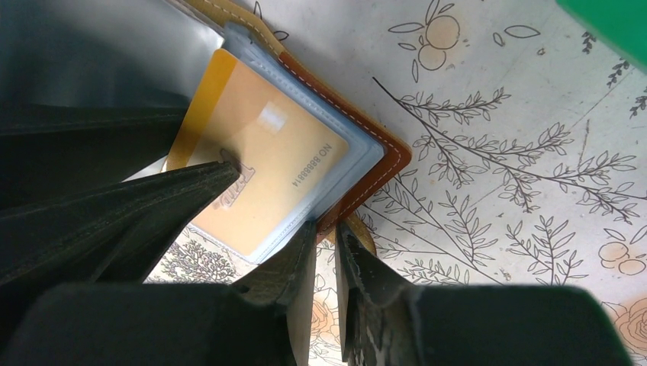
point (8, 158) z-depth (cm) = 9.1
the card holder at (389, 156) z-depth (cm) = 12.2
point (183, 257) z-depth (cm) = 19.7
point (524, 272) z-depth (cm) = 13.9
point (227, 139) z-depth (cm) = 12.6
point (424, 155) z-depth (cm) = 12.3
